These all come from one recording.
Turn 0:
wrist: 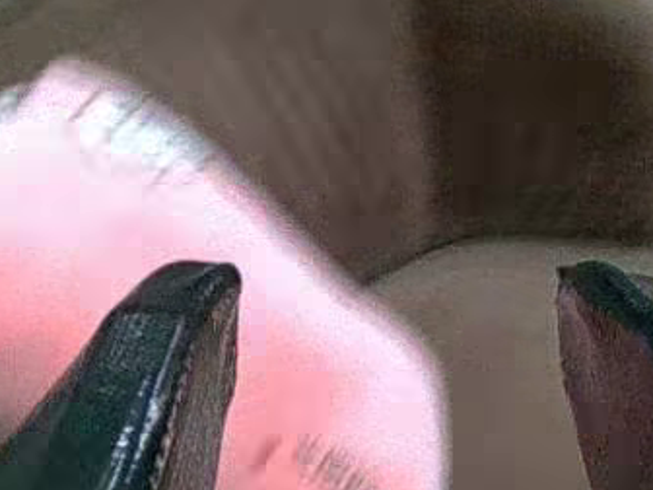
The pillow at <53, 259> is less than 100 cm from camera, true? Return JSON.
{"result": true}
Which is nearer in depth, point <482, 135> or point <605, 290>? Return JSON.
{"result": "point <605, 290>"}
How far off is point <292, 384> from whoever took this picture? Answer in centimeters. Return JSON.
{"result_cm": 48.1}
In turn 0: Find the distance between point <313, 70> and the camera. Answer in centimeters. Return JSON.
{"result_cm": 74.6}
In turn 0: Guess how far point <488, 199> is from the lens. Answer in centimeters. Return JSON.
{"result_cm": 82.4}
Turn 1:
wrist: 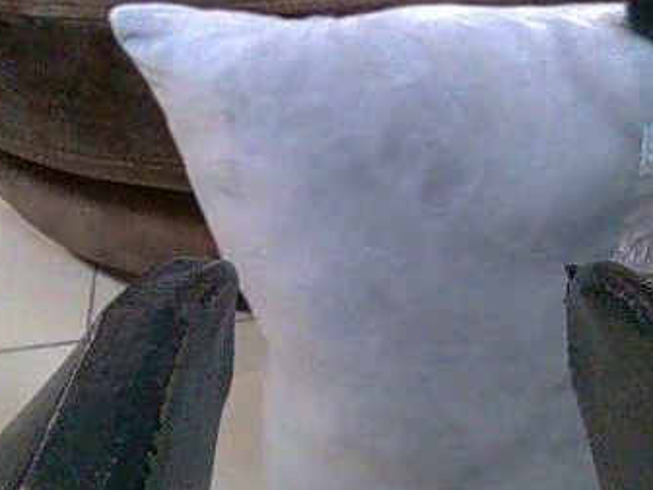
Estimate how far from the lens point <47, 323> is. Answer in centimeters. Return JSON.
{"result_cm": 69.4}
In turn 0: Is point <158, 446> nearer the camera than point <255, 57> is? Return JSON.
{"result": true}
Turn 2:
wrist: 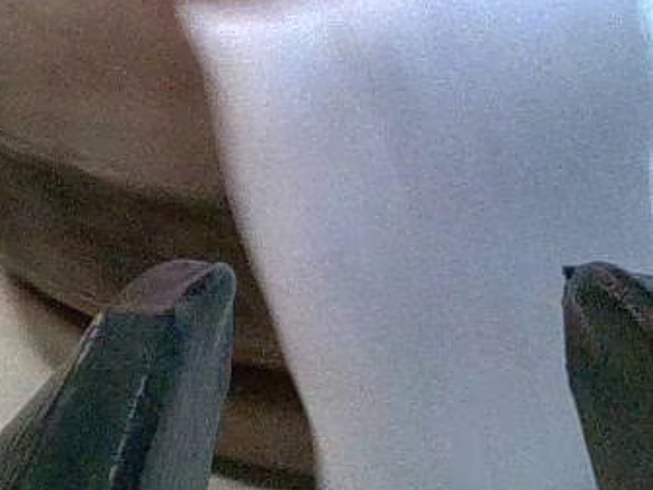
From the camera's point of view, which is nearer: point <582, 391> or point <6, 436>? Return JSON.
{"result": "point <6, 436>"}
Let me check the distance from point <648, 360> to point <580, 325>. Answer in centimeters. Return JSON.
{"result_cm": 2.2}
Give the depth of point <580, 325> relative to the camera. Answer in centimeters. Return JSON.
{"result_cm": 10.0}
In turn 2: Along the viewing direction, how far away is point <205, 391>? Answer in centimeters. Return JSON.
{"result_cm": 8.6}
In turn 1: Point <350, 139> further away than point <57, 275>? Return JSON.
{"result": false}
